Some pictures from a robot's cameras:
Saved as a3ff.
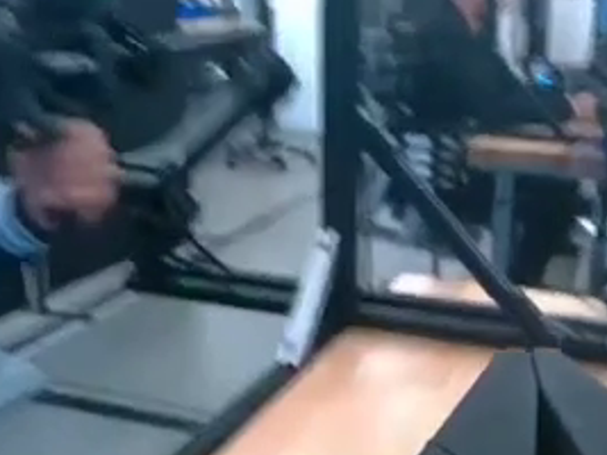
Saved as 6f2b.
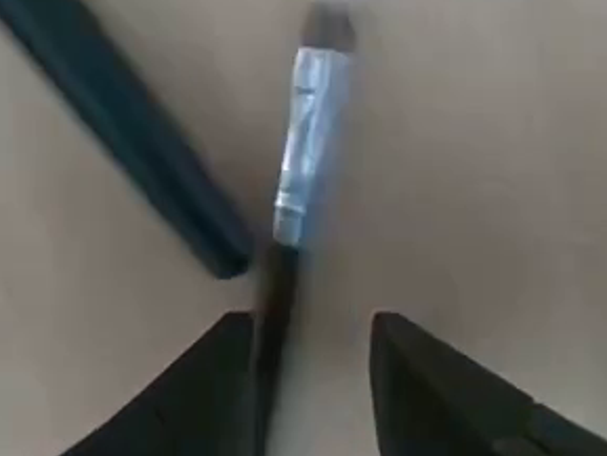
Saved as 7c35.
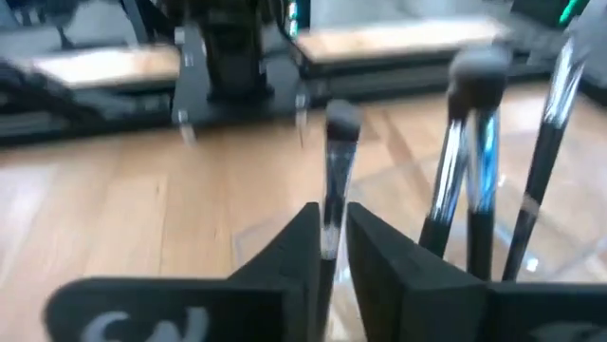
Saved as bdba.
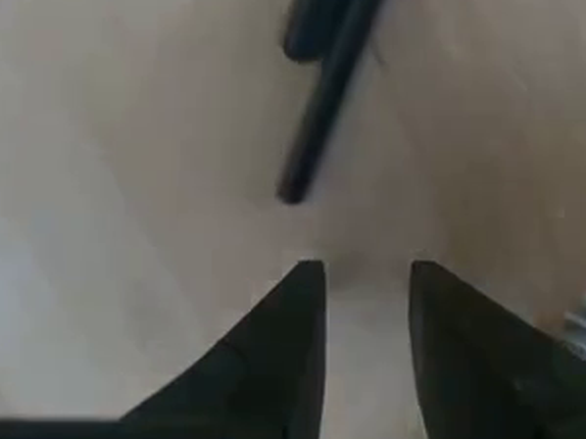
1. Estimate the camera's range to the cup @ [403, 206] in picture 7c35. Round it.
around 0.2 m
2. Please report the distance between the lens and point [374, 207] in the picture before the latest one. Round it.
around 0.2 m
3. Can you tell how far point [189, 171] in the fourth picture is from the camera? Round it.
around 0.1 m
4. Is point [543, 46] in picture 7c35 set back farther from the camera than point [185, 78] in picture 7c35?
yes
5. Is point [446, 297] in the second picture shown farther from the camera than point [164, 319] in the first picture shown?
no
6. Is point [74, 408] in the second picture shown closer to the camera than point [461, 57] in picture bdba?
no
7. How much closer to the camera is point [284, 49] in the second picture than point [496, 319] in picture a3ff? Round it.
0.7 m
